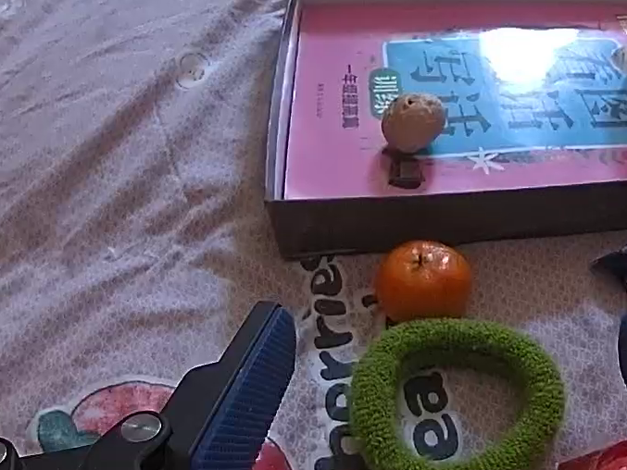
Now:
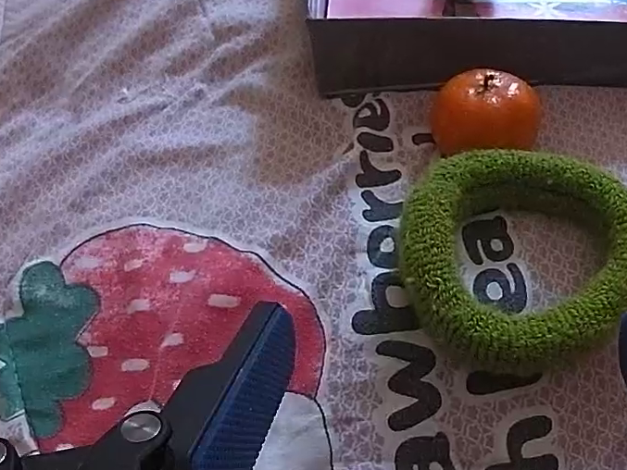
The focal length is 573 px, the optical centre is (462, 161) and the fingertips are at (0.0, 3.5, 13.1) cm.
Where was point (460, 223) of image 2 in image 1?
[401, 382]
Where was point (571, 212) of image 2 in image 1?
[496, 369]
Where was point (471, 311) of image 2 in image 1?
[407, 462]
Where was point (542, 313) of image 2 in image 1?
[469, 457]
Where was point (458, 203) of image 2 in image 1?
[397, 370]
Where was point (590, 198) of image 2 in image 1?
[510, 360]
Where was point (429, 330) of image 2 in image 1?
out of view
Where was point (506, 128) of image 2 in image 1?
[439, 298]
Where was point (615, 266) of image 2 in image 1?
[528, 420]
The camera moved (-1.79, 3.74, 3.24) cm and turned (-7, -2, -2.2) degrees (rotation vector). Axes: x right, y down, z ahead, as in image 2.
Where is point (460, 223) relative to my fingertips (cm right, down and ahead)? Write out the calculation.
In image 1: (401, 382)
Lens distortion: too large to triangulate
Estimated depth ≈ 18.6 cm
Right of the camera = (x - centre x) × depth / focal length = (460 - 462) × 18.6 / 573 = -0.1 cm
Down from the camera = (y - centre y) × depth / focal length = (223 - 161) × 18.6 / 573 = 2.0 cm
From the fingertips = (right, down, depth) - fingertips = (-0.1, 2.0, 18.6) - (0.0, 3.5, 13.1) = (-0.1, -1.5, 5.5) cm
Between the fingers? no
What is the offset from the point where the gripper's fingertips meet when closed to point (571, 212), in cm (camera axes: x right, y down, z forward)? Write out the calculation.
In image 1: (496, 369)
Lens distortion: too large to triangulate
Estimated depth ≈ 18.4 cm
Right of the camera = (x - centre x) × depth / focal length = (571 - 462) × 18.4 / 573 = 3.5 cm
Down from the camera = (y - centre y) × depth / focal length = (212 - 161) × 18.4 / 573 = 1.6 cm
From the fingertips = (right, down, depth) - fingertips = (3.5, 1.6, 18.4) - (0.0, 3.5, 13.1) = (3.5, -1.9, 5.3) cm
Between the fingers? no
